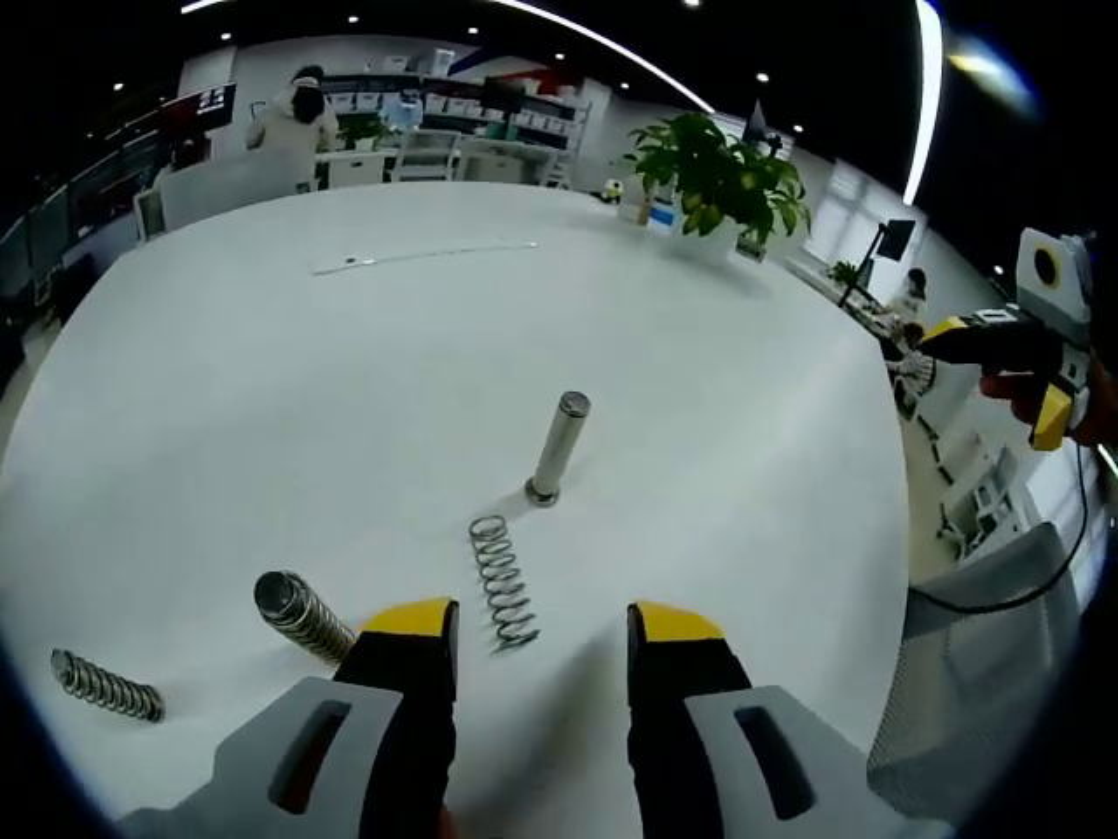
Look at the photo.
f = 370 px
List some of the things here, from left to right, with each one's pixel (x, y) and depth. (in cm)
- metal spring: [283, 600], 6.1 cm
- white chair: [355, 168], 179.9 cm
- white chair: [425, 154], 204.4 cm
- metal spring: [503, 588], 13.6 cm
- thin metal rod: [544, 486], 16.5 cm
- green potted plant: [724, 186], 51.0 cm
- green potted plant: [844, 273], 261.7 cm

